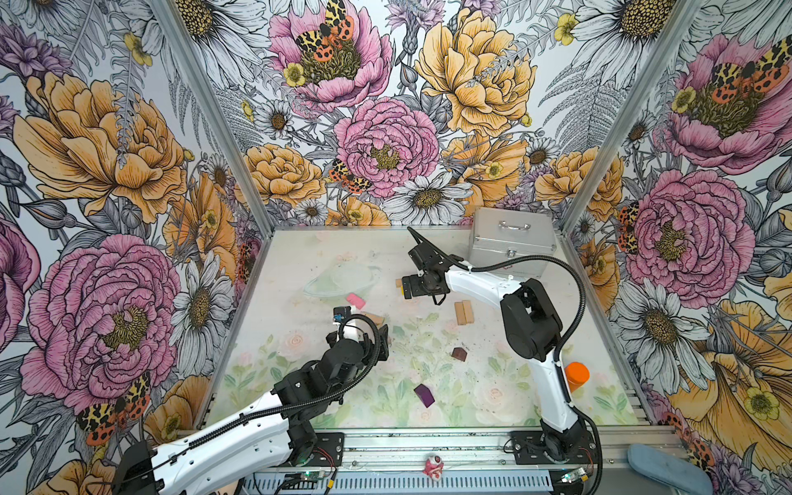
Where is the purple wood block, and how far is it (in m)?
(424, 393), 0.830 m
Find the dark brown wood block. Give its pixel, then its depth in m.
(458, 353), 0.898 m
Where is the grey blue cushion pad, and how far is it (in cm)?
(659, 465), 71.0 cm
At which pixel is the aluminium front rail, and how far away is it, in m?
(522, 457), 0.741 m
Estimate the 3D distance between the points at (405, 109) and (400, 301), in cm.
59.1
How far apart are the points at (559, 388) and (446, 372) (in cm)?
33.0
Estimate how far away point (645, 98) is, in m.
0.87
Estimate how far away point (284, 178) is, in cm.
110.3
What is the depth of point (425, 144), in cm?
100.7
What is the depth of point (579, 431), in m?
0.66
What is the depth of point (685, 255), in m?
0.76
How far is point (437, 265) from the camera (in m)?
0.76
